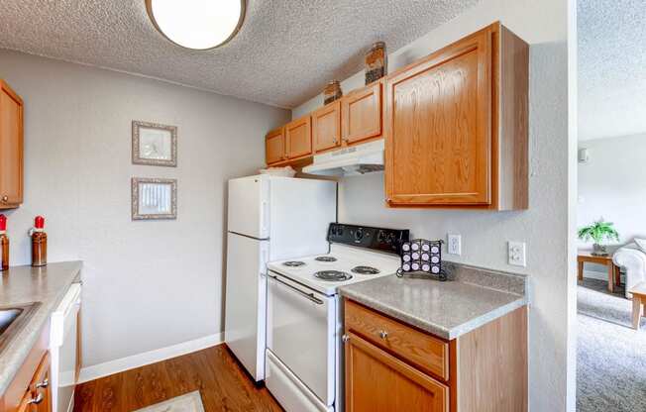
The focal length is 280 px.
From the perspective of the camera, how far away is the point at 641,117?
3650 millimetres

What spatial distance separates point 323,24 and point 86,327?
269cm

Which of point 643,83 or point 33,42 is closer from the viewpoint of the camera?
point 33,42

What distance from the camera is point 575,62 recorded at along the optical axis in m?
1.27

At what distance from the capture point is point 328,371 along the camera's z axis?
4.87 feet

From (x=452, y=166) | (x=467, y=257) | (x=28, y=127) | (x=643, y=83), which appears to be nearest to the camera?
(x=452, y=166)

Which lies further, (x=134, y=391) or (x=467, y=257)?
(x=134, y=391)

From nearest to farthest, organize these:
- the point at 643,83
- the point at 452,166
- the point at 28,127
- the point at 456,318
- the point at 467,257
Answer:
the point at 456,318
the point at 452,166
the point at 467,257
the point at 28,127
the point at 643,83

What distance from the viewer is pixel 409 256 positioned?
5.53ft

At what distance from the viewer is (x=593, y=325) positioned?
3.01 meters

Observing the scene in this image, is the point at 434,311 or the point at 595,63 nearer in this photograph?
the point at 434,311

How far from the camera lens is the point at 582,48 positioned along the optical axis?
6.54 feet

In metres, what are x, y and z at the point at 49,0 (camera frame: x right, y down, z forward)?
(-1.40, -1.05, 1.46)

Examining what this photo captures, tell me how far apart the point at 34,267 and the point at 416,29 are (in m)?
2.89

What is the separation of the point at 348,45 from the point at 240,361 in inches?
100

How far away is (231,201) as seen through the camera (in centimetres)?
255

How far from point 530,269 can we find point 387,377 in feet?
2.74

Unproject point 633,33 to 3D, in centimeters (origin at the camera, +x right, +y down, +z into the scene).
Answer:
(194, -108, 177)

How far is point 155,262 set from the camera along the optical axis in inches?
94.3

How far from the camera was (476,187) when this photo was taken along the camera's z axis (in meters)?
1.23

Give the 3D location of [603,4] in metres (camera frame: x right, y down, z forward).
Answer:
(1.49, -1.07, 1.51)

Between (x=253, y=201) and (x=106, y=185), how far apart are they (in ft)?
3.77

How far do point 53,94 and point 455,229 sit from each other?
287cm
